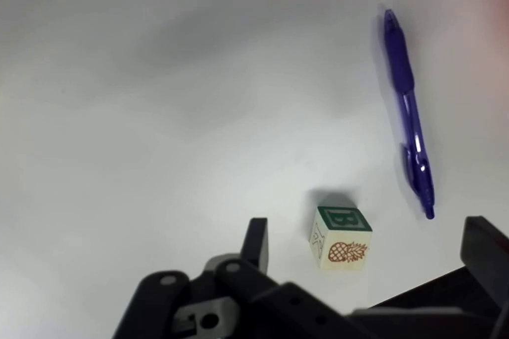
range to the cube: 9 in.
